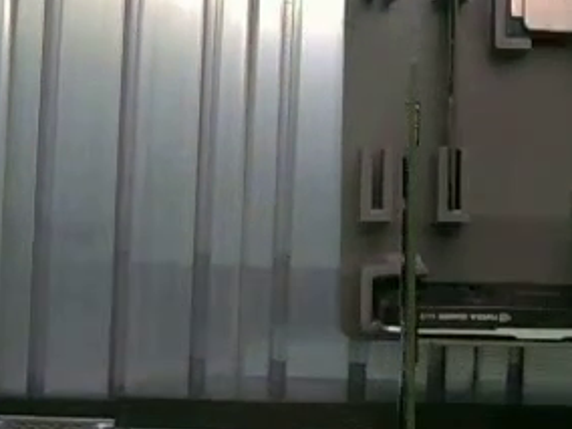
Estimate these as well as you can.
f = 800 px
Looking at this photo, what's the depth of the spot at pixel column 77, row 107? -> Roughly 40.6 cm.
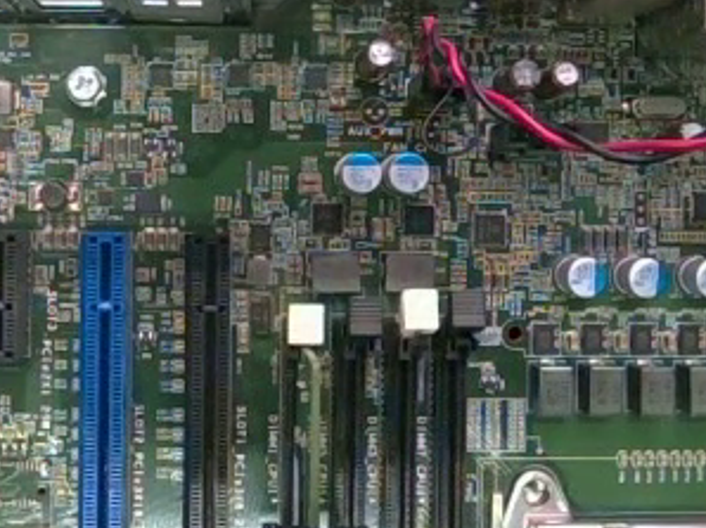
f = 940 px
Looking at this photo, what's the depth of the spot at pixel column 204, row 481? -> Roughly 19.1 cm.
